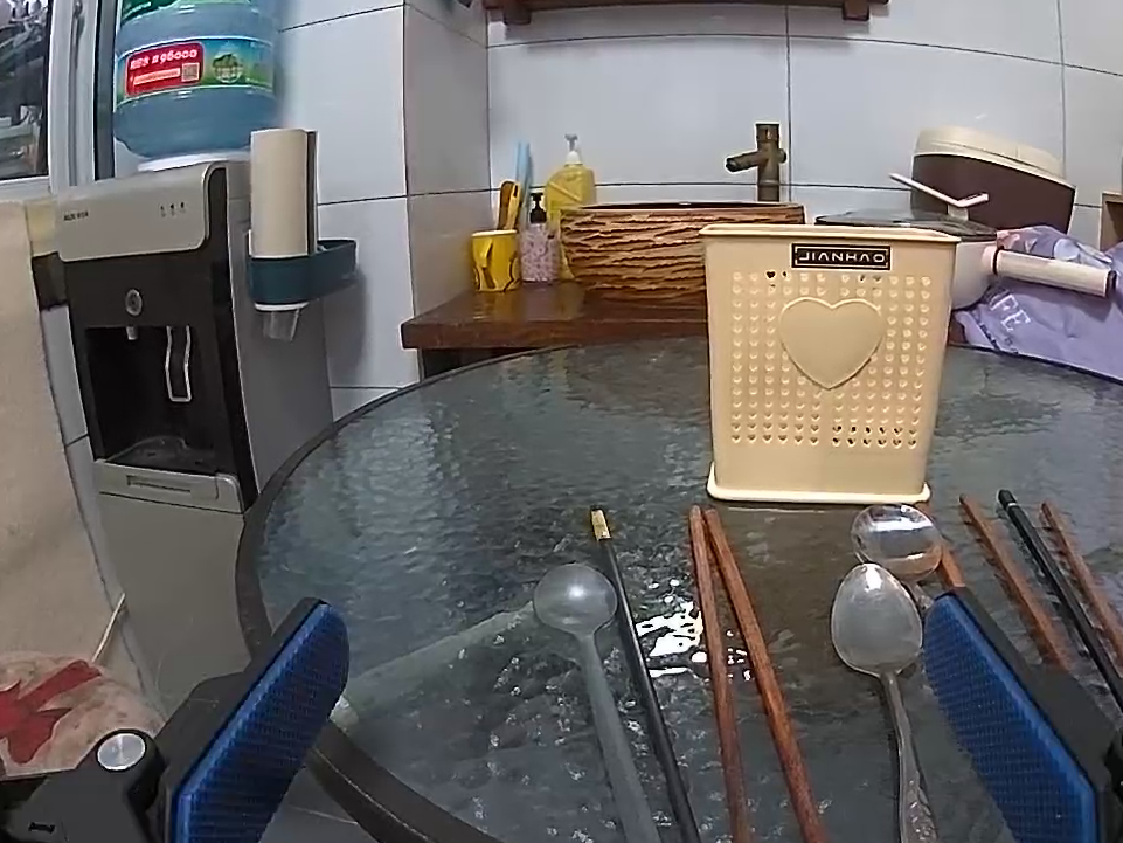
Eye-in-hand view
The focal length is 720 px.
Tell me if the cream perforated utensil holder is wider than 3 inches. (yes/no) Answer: Yes.
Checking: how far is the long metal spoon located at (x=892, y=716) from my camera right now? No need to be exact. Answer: 9 inches.
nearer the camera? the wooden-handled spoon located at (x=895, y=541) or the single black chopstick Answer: The single black chopstick.
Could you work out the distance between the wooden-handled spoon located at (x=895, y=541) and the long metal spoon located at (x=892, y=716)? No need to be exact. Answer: 4 inches.
